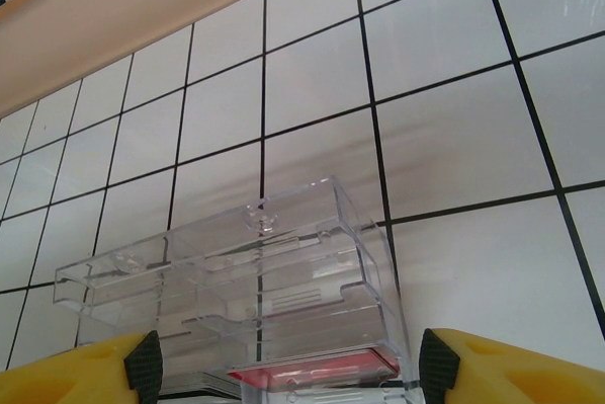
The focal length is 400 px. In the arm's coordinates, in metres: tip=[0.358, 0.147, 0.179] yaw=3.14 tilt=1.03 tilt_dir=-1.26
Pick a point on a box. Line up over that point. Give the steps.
Box: at (251, 283)
Spot straight below the gripper: (428, 388)
Error right in the picture ≈ -0.116 m
Error up in the picture ≈ 0.078 m
Picture right, in the arm's axes = (cos(yaw), sin(yaw)) = (cos(3.14), sin(3.14)) = (-1.000, 0.002)
Picture up, in the arm's axes = (-sin(yaw), cos(yaw)) = (-0.002, -1.000)
Move = error right × picture right + error up × picture up = -0.116 × (-1.000, 0.002) + 0.078 × (-0.002, -1.000) = (0.116, -0.078) m
Target = tip + move = (0.358, 0.147) + (0.116, -0.078) = (0.474, 0.069) m
Distance to move = √(0.116² + (-0.078)²) = 0.140 m
Lined up before the move (within 0.02 m)? 0.140 ≥ 0.02, so no
